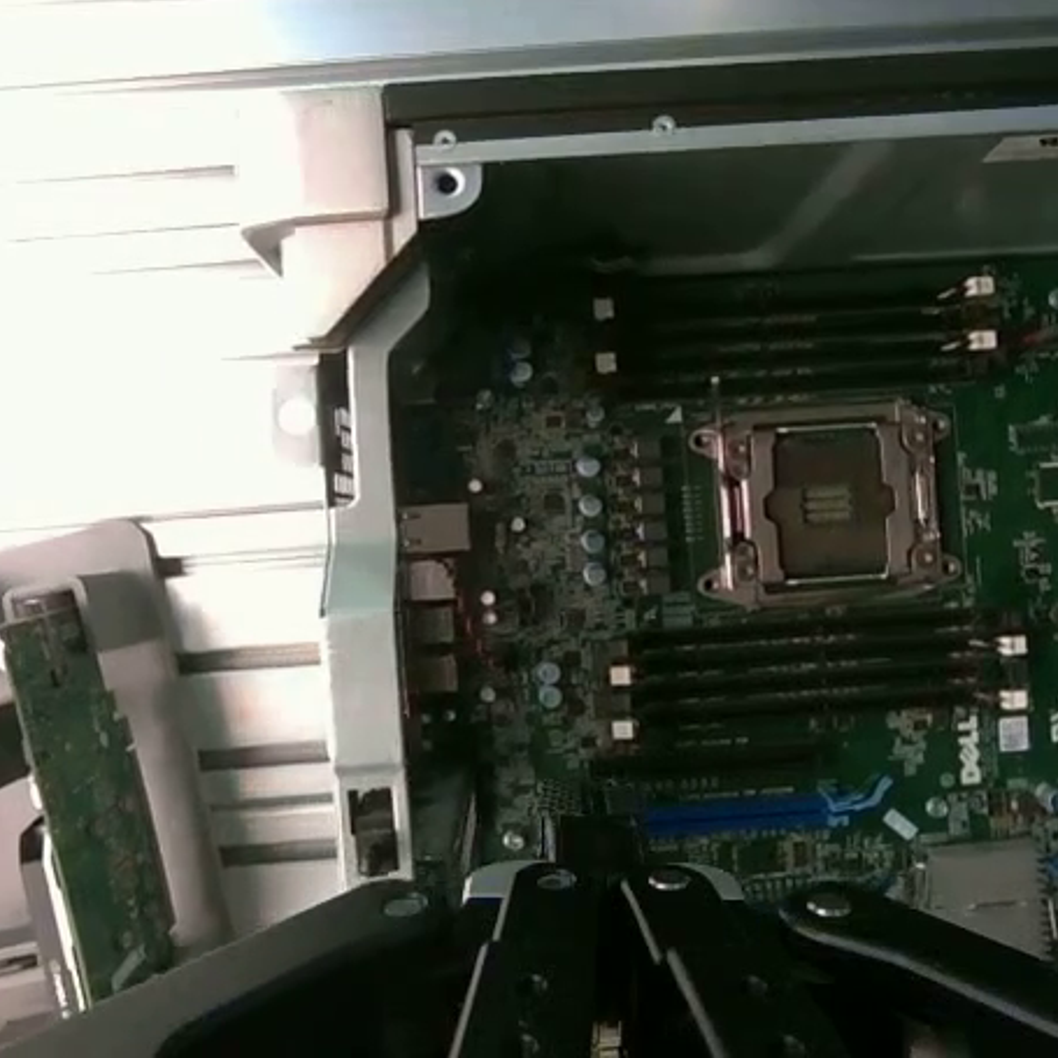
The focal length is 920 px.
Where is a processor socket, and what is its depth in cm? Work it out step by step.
Position in the image: (828, 510)
Opposite edges: (721, 511), (936, 496)
Size in the image = √((936 - 721)² + (511 - 496)²) = 216 px
Actual size ≈ 8.4 cm
Depth = focal length × actual size / size in the image = 920 × 8.4 / 216 = 35.8 cm
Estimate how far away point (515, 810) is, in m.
0.352
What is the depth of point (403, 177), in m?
0.207
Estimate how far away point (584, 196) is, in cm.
26.7
